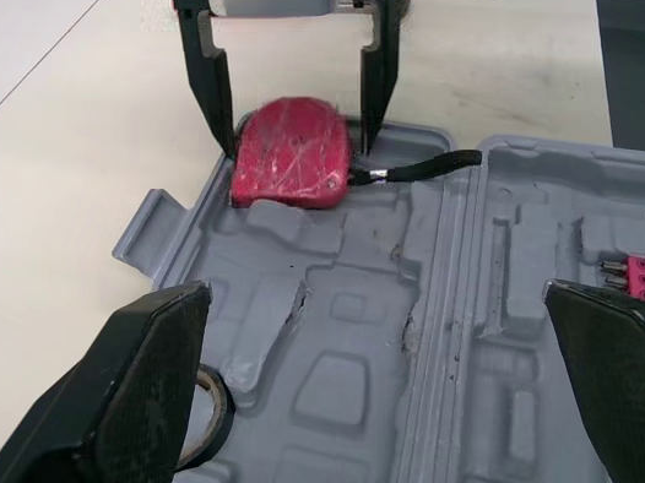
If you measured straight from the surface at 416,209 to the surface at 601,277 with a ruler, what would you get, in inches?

3in

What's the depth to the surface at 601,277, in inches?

8in

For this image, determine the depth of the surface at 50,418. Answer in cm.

6cm

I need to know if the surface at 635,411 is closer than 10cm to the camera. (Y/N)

Y

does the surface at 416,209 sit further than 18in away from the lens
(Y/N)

N

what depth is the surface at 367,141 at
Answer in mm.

248mm

